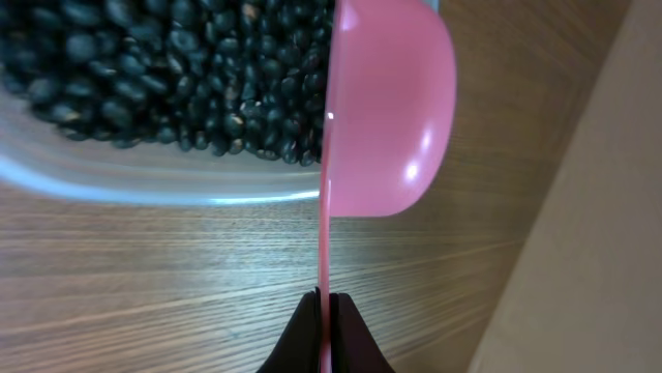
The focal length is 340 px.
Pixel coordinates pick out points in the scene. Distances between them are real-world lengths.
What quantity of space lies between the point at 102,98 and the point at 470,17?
26.1cm

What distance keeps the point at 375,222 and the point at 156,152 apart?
20.0 centimetres

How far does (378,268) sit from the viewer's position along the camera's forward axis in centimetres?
31.5

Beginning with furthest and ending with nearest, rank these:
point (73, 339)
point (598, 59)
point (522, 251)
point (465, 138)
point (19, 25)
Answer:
point (522, 251), point (598, 59), point (465, 138), point (73, 339), point (19, 25)

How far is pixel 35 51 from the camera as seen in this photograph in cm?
9.7

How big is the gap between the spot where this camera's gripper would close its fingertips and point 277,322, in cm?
19.3

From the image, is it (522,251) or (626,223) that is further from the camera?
(522,251)

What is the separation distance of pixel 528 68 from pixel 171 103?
0.340 m

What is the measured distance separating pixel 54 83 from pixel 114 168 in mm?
30

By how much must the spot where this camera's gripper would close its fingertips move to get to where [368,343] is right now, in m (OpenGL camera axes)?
(0.008, 0.004, 0.030)

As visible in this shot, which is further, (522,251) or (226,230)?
(522,251)

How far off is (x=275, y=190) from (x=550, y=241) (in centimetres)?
48.9

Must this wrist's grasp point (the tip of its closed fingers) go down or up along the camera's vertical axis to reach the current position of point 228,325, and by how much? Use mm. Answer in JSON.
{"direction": "down", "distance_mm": 66}

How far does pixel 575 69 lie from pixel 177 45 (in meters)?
0.440

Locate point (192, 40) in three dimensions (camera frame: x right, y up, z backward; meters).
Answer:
(-0.046, 0.049, -0.114)

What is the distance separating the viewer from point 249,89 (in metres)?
0.130

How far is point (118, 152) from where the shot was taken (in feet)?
0.375

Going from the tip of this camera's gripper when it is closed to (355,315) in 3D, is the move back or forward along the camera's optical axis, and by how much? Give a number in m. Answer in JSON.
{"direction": "back", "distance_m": 0.018}

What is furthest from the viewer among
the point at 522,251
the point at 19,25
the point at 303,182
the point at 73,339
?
the point at 522,251

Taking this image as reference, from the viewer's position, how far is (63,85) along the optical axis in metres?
0.102

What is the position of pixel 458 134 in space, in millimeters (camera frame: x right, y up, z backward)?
(120, 47, -306)

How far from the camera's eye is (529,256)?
19.54 inches

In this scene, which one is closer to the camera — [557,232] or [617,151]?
[617,151]

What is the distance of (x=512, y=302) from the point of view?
1.695 ft

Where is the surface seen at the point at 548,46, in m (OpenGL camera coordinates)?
(0.223, 0.141, -0.335)

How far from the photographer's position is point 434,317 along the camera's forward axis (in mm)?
419

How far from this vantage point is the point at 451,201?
1.119 feet
